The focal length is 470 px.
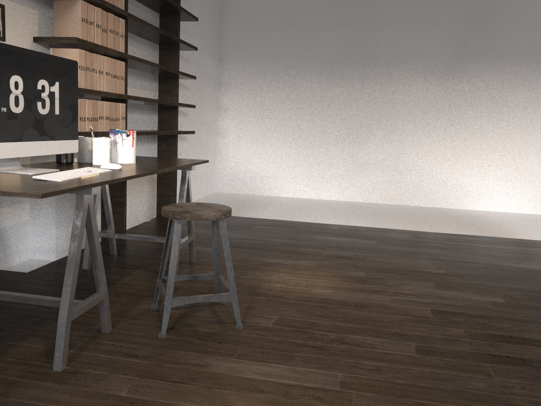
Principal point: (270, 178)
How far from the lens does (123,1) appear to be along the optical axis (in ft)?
10.1

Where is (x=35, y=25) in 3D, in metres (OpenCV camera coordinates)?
(-1.33, -0.86, 2.64)

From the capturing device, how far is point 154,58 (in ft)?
13.7

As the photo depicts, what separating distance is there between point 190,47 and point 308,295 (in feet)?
8.96

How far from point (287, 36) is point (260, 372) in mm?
4843

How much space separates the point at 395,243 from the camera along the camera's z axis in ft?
12.4

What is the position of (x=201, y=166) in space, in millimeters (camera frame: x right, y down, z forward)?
(-830, -141, 5632)

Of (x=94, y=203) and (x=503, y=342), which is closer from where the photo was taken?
(x=503, y=342)

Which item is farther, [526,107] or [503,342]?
[526,107]

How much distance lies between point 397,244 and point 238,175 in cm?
287

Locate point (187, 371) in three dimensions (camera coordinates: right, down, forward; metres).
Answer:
(-0.30, 0.70, 1.70)

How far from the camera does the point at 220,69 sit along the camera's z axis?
6074 millimetres

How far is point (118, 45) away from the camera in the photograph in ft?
10.1

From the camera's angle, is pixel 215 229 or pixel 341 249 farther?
pixel 341 249

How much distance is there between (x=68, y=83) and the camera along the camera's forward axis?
2.23 meters

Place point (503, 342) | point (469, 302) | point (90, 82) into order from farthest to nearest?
point (90, 82) > point (469, 302) > point (503, 342)

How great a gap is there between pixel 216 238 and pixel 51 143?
2.87ft

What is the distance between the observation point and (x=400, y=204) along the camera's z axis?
5.83 meters

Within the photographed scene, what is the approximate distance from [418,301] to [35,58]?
2204 mm

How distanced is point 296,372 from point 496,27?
5.11 meters

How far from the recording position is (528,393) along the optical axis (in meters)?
1.65

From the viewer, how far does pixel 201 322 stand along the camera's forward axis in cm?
214

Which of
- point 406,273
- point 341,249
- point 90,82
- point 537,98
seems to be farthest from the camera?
point 537,98
